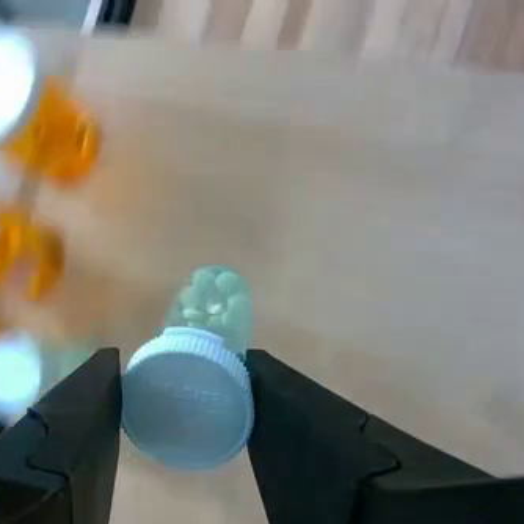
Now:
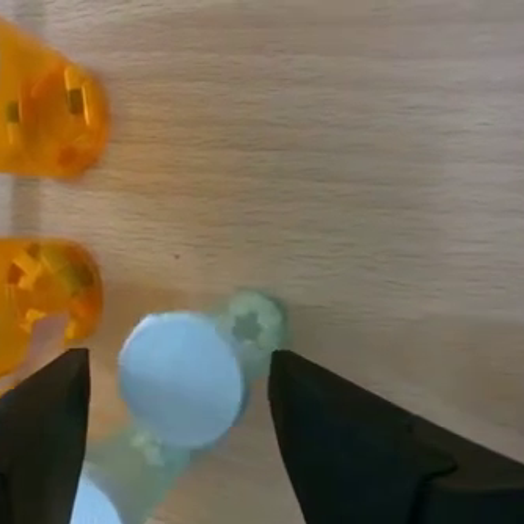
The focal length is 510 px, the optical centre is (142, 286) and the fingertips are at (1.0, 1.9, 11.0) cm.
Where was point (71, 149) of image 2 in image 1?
[68, 168]
